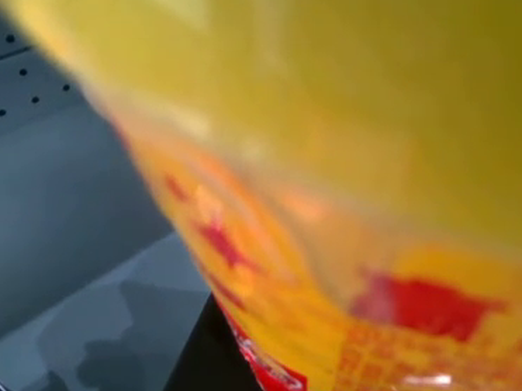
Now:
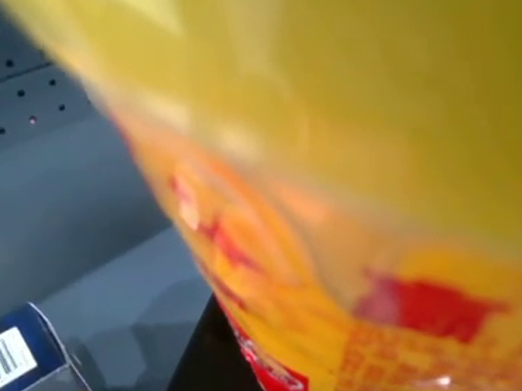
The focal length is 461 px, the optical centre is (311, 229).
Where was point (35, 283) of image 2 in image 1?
[8, 308]
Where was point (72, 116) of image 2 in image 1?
[47, 108]
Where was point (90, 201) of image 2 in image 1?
[68, 210]
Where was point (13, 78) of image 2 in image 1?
out of view
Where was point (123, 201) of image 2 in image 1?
[104, 210]
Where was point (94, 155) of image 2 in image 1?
[72, 155]
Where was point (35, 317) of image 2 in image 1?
out of view
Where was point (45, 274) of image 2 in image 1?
[19, 298]
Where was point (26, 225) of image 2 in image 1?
out of view
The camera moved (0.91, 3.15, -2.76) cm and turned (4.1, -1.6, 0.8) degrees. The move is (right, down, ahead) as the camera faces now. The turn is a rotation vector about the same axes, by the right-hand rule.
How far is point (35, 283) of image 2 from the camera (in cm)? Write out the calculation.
Match in image 1: (8, 308)
Lens distortion: small
With the camera's turn undone = (8, 308) rotated by (-4.1, 1.6, -0.8) degrees = (23, 345)
Disparity in y = 345 - 283 = 62 px
Pixels from centre = 345 - 229 = 116 px
Depth = (focal length * move down - pixels from centre * move ahead) / disparity = (461 * 3.15 - 116 * (-2.76)) / 62 = (1452.15 - (-320.16)) / 62 = 1772.31 / 62 = 28.6 cm
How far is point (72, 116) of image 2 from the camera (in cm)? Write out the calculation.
Match in image 1: (47, 108)
Lens distortion: small
With the camera's turn undone = (47, 108) rotated by (-4.1, 1.6, -0.8) degrees = (66, 148)
Disparity in y = 148 - 116 = 32 px
Pixels from centre = 148 - 229 = -81 px
Depth = (focal length * move down - pixels from centre * move ahead) / disparity = (461 * 3.15 - (-81) * (-2.76)) / 32 = (1452.15 - 223.56) / 32 = 1228.59 / 32 = 38.4 cm
